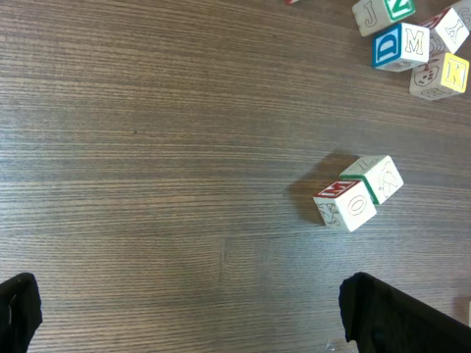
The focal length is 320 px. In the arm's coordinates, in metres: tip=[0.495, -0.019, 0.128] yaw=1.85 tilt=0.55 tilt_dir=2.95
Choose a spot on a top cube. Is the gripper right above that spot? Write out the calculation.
Top cube: at (390, 15)
Spot straight below the gripper: (142, 229)
Offset right in the image ≈ 0.194 m
Offset up in the image ≈ 0.172 m
Image right, in the arm's axes = (cos(yaw), sin(yaw)) = (cos(1.85), sin(1.85)) = (-0.276, 0.961)
Image up, in the arm's axes = (-sin(yaw), cos(yaw)) = (-0.961, -0.276)
Move = offset right · image right + offset up · image up = 0.194 · (-0.276, 0.961) + 0.172 · (-0.961, -0.276) = (-0.219, 0.139) m
New position = tip + move = (0.495, -0.019) + (-0.219, 0.139) = (0.276, 0.120) m
Length of the move = √((-0.219)² + 0.139²) = 0.259 m
Lined up (within 0.02 m)? 0.259 ≥ 0.02, so no
